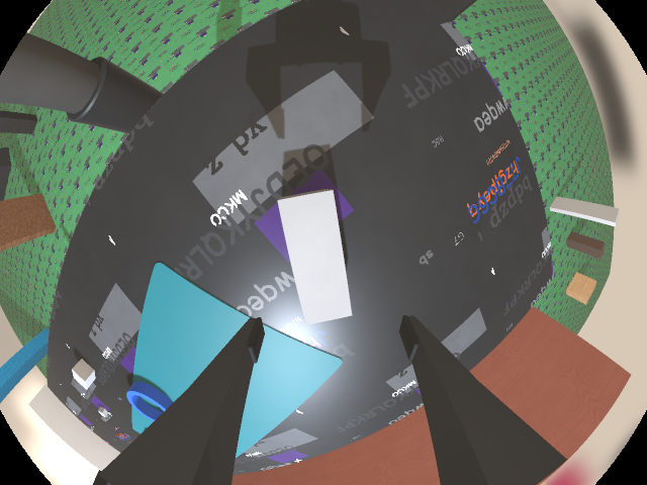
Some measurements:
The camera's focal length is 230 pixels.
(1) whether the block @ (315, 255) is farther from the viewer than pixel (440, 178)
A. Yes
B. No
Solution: B
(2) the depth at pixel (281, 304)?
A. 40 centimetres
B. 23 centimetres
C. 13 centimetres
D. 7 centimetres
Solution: B
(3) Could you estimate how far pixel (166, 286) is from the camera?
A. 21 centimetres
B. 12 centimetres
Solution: A
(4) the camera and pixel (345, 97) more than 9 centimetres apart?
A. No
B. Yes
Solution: B
